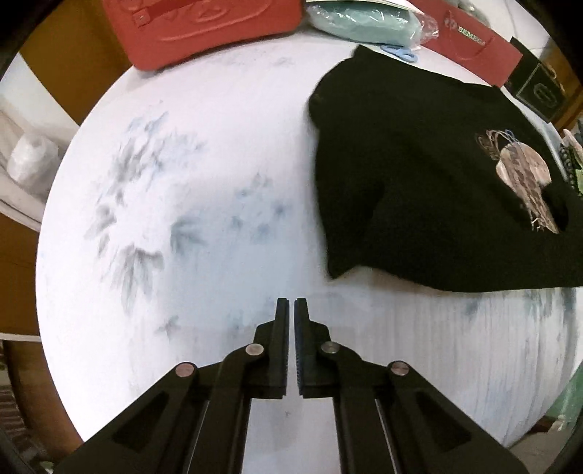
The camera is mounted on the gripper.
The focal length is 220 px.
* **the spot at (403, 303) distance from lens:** 14.5 cm
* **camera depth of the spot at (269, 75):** 21.8 cm
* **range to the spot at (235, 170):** 17.9 cm
